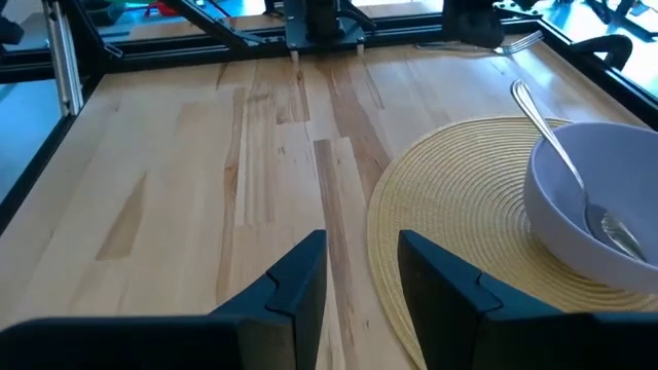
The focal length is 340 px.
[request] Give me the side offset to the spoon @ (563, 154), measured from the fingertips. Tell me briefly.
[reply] The left/right gap between the gripper fingers and the spoon @ (563, 154) measures 17.7 cm right.
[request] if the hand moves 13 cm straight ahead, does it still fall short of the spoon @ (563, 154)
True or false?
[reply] true
